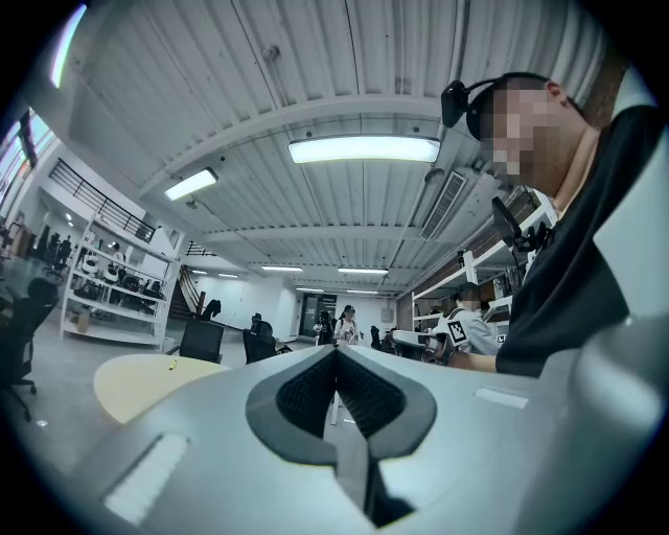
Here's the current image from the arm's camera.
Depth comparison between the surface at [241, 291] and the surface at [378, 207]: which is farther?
surface at [241, 291]
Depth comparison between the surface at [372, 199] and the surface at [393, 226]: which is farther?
surface at [393, 226]
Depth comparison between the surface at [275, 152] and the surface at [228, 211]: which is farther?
surface at [228, 211]
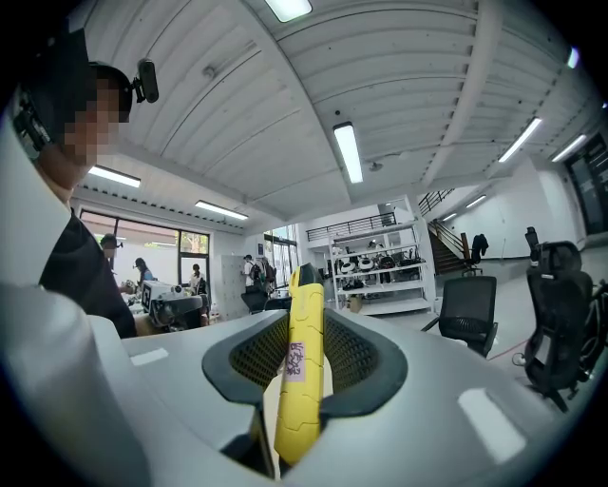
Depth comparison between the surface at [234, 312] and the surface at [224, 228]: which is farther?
surface at [224, 228]
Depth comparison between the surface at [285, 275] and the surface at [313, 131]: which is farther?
surface at [285, 275]
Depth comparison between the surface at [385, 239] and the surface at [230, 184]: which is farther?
surface at [385, 239]
